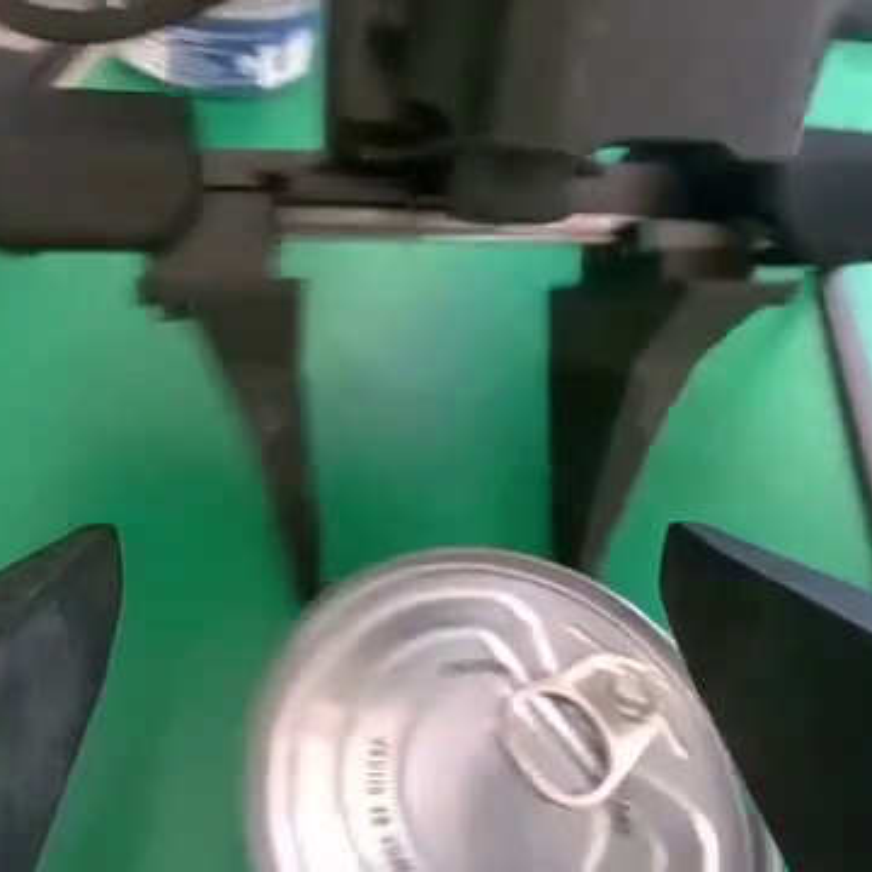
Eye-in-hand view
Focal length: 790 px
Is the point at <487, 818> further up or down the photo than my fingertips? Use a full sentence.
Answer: In the photo, the point at <487, 818> appears further down.
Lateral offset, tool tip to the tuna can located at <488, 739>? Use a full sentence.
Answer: To be in line with the tuna can located at <488, 739>, the fingertips should slide 16 mm right.
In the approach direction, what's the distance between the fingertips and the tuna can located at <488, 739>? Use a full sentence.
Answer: Only counting the approach direction, the tuna can located at <488, 739> is forward of the fingertip plane by 13 mm.
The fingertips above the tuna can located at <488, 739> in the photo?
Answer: Yes.
